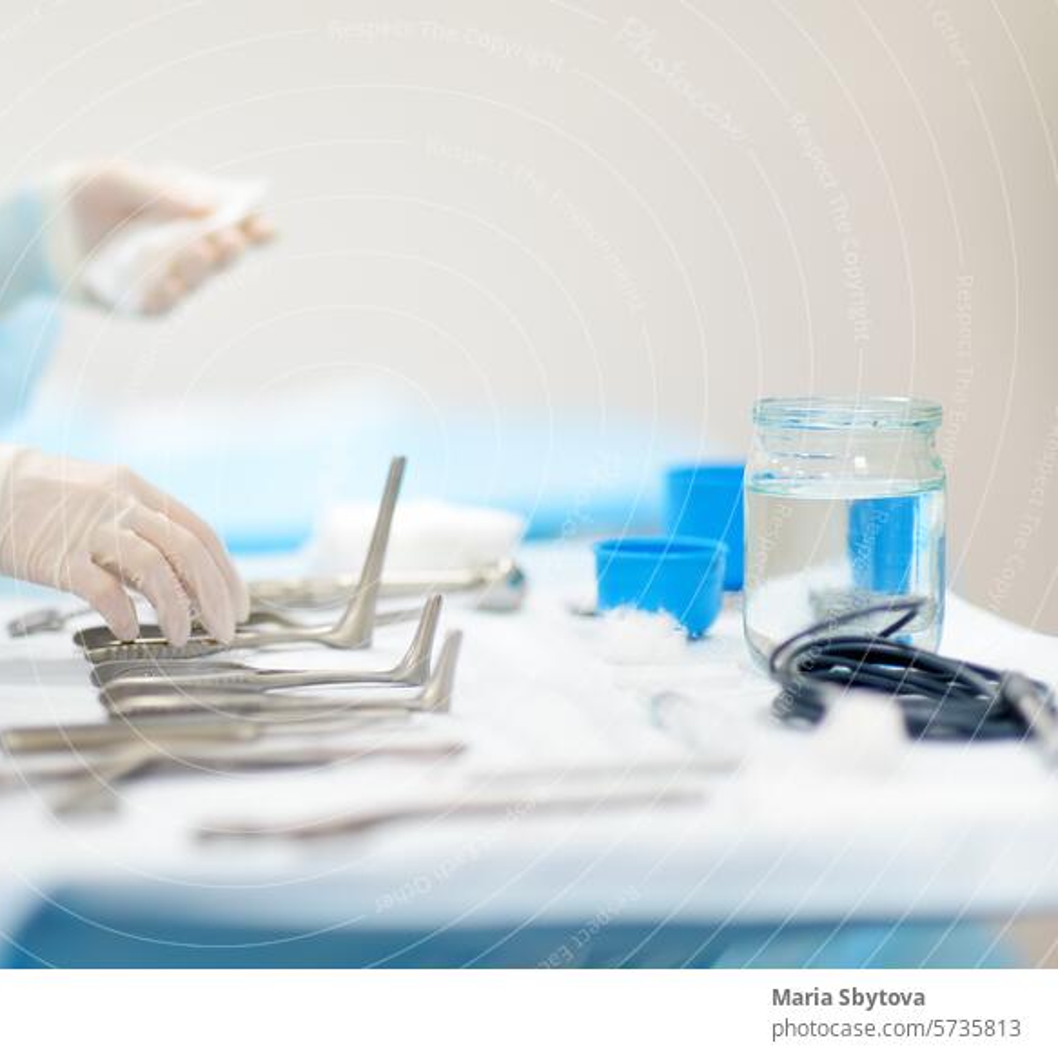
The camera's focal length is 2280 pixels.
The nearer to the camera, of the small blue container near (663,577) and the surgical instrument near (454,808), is the surgical instrument.
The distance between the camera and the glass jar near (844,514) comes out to one hundred six centimetres.
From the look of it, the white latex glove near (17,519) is one hundred eleven centimetres from the camera.
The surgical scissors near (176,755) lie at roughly ninety-six centimetres from the camera.
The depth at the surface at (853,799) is ninety-two centimetres.
